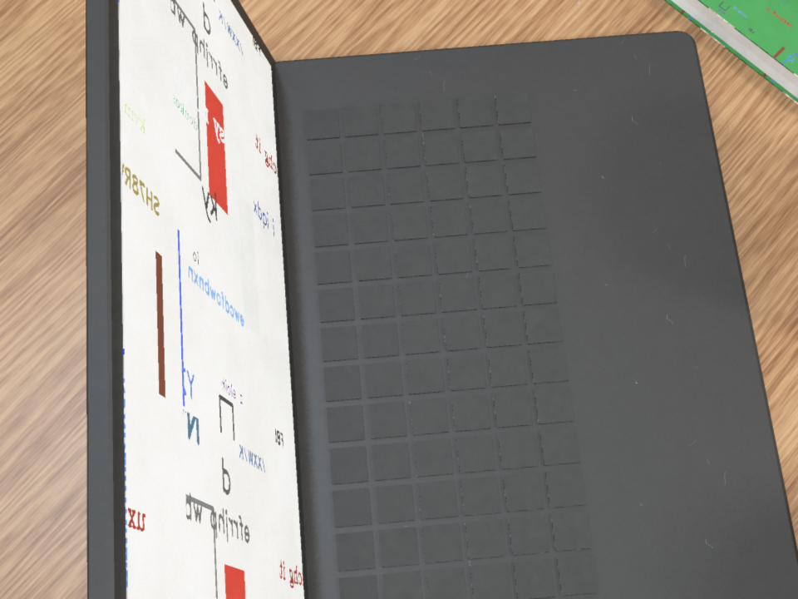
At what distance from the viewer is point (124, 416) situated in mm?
355

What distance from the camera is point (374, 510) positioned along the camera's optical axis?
0.531m

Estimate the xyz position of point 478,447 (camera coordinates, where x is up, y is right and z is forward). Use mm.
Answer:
(-66, 36, 540)

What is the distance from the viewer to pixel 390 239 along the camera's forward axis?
575mm

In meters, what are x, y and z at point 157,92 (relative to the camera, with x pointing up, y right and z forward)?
(0.073, -0.085, 0.426)

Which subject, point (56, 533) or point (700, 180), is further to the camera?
point (700, 180)

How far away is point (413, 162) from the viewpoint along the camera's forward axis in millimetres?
588

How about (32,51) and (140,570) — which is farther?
(32,51)

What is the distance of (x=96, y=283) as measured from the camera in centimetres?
36.1

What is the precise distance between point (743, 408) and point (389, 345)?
0.164 metres

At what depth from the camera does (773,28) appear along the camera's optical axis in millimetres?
607

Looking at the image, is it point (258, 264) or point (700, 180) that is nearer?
point (258, 264)

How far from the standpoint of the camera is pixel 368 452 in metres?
0.540

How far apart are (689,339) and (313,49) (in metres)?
0.241

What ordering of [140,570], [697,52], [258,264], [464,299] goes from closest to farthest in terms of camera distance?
[140,570] → [258,264] → [464,299] → [697,52]

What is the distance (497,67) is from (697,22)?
0.112m

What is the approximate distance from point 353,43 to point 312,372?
7.16 inches

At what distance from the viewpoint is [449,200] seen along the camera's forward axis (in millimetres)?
582

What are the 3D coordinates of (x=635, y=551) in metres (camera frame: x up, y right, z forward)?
(-0.110, 0.103, 0.525)

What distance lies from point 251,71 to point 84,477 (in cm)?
20.1

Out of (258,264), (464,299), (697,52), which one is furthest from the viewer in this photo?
(697,52)

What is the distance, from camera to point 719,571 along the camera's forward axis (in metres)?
0.523

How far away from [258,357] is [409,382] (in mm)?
82
